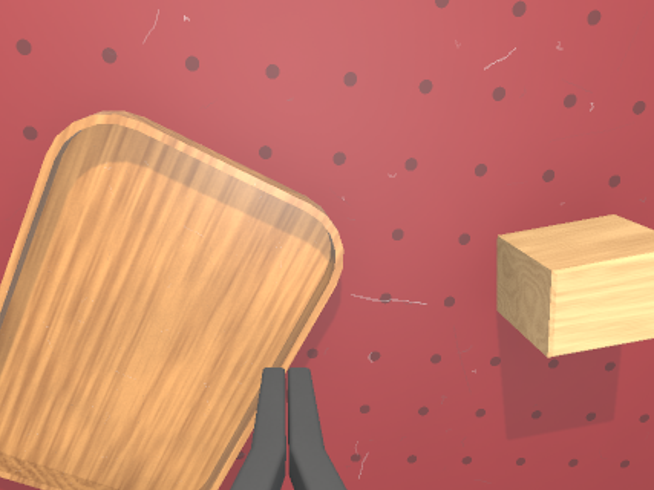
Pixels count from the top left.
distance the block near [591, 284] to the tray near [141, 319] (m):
0.167
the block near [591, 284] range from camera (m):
0.196
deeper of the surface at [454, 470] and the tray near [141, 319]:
surface at [454, 470]
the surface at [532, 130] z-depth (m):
0.220
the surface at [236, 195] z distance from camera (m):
0.204
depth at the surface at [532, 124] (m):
0.219
